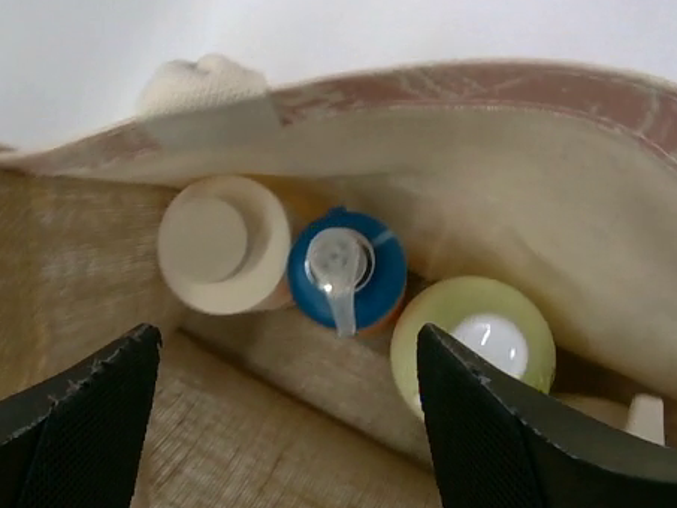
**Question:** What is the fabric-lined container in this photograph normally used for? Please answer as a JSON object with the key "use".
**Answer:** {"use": "storing and organising small items"}

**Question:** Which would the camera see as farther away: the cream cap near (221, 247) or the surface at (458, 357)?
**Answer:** the cream cap near (221, 247)

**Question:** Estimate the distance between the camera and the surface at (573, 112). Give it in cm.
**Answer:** approx. 16.8 cm

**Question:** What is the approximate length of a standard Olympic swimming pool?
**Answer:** 50 metres

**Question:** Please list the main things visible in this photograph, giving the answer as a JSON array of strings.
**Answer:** ["fabric-lined container", "bottle with a cream lid", "bottle with a blue top and a clear nozzle", "container with a green and white top", "black gripper fingers"]

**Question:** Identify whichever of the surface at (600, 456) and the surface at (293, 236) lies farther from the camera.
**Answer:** the surface at (293, 236)

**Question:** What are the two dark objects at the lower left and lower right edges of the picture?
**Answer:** Black gripper fingers

